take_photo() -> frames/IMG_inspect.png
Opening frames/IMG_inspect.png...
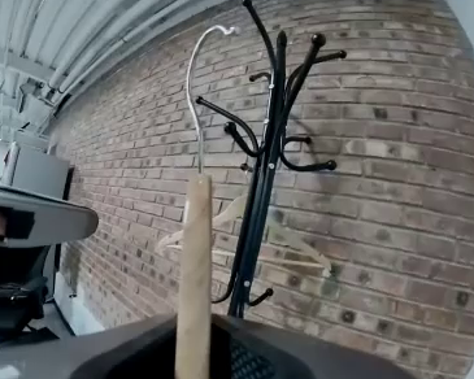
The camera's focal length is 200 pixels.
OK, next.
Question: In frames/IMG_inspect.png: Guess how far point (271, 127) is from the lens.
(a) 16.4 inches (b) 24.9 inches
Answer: a

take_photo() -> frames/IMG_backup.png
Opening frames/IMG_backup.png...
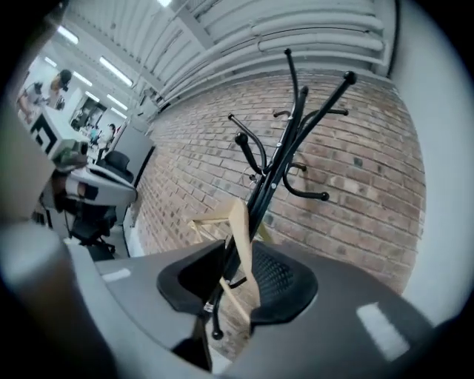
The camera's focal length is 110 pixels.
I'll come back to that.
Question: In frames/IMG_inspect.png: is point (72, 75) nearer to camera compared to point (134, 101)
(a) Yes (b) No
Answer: b

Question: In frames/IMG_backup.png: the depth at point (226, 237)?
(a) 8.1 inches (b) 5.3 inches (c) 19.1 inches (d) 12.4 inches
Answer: c

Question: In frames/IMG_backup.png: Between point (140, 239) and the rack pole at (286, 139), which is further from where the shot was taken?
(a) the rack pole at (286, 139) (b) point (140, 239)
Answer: b

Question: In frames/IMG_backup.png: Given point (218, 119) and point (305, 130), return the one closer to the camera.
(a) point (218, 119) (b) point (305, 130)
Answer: b

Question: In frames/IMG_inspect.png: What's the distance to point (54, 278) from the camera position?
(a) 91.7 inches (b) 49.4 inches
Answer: b

